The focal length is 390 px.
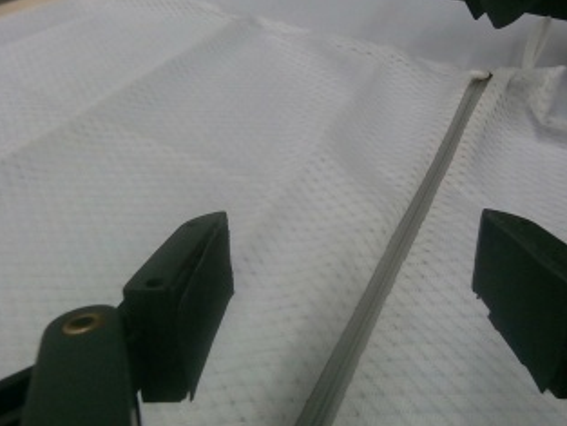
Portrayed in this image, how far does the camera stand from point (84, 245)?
0.196m

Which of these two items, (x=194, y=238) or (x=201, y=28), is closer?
(x=194, y=238)

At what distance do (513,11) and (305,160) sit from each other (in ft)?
0.547

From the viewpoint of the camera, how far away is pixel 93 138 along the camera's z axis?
252 mm

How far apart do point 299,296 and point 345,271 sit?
0.96 inches

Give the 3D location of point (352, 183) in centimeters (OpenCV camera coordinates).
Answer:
(3.9, -1.6, 21.9)

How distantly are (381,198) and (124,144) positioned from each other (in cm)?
15.8

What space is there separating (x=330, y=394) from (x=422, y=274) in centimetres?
6.8

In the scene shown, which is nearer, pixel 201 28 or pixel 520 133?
pixel 520 133

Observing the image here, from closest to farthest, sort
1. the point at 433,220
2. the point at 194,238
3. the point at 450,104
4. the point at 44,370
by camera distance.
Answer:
the point at 44,370 → the point at 194,238 → the point at 433,220 → the point at 450,104

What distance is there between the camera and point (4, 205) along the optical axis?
216 millimetres

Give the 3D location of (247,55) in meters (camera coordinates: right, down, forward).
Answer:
(-0.029, -0.129, 0.324)

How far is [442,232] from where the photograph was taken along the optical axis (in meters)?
0.189

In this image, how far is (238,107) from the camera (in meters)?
0.273

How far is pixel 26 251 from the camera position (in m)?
0.195

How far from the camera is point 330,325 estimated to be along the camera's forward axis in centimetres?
16.1

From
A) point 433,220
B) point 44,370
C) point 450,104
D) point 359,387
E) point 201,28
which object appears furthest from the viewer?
point 201,28

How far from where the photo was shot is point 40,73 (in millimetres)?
309

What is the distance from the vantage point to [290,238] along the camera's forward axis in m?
0.195

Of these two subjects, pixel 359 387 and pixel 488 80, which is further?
pixel 488 80

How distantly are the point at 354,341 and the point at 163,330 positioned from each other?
0.104 metres

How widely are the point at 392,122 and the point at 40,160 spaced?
0.709 feet

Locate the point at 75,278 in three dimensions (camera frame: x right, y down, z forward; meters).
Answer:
(-0.093, 0.029, 0.184)
